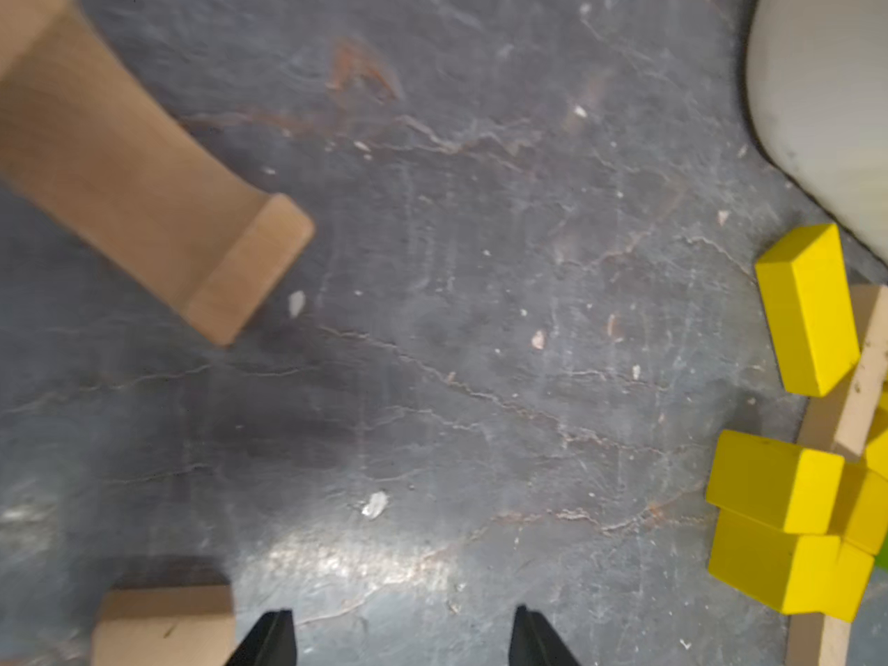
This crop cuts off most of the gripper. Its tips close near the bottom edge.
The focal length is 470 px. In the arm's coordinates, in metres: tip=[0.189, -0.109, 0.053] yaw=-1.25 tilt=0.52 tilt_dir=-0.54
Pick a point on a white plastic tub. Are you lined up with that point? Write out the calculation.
White plastic tub: at (881, 110)
Going straight down, the gripper lands at: (337, 544)
Offset right in the image ≈ 0.154 m
Offset up in the image ≈ 0.117 m
Image right, in the arm's axes = (cos(yaw), sin(yaw)) = (cos(-1.25), sin(-1.25)) = (0.315, -0.949)
Image up, in the arm's axes = (-sin(yaw), cos(yaw)) = (0.949, 0.315)
Move = offset right · image right + offset up · image up = 0.154 · (0.315, -0.949) + 0.117 · (0.949, 0.315) = (0.160, -0.109) m
Target = tip + move = (0.189, -0.109) + (0.160, -0.109) = (0.349, -0.218) m
Distance to move = √(0.160² + (-0.109)²) = 0.194 m
Lined up (within 0.02 m)? 0.194 ≥ 0.02, so no
